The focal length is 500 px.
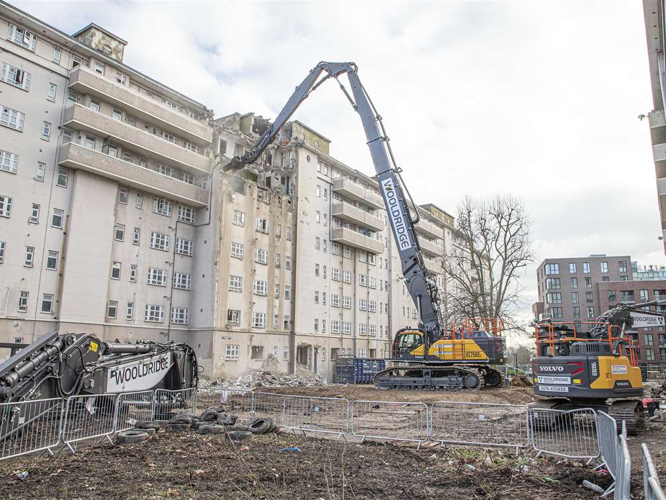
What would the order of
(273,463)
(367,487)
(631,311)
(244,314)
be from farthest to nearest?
(244,314)
(631,311)
(273,463)
(367,487)

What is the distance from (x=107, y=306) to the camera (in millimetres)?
31860

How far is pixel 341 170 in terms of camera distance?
52.8 meters

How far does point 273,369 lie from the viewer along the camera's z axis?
131ft

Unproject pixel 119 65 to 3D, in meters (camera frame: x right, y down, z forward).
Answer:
(-14.67, -12.71, 34.65)

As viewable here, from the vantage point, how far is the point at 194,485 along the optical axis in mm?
7522

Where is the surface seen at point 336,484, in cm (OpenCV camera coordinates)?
(5, 363, 773)

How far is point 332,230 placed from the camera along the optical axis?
49099 millimetres

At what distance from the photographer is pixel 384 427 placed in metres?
14.1

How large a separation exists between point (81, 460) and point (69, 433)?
2162 mm

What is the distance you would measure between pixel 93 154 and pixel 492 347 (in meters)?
25.7

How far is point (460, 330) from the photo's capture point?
24.4m

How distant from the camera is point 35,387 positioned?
35.2ft

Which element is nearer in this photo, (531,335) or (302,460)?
(302,460)

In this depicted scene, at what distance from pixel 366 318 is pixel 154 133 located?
91.0 feet

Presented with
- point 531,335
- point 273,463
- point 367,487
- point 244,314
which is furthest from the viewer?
point 244,314

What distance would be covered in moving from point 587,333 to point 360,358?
83.0 ft

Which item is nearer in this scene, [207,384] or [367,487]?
[367,487]

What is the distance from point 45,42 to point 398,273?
137 ft

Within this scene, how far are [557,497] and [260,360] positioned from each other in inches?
1323

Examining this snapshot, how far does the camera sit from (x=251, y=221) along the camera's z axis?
133 ft

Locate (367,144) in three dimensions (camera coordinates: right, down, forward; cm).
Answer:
(176, -530, 2509)

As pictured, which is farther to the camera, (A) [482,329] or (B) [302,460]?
(A) [482,329]
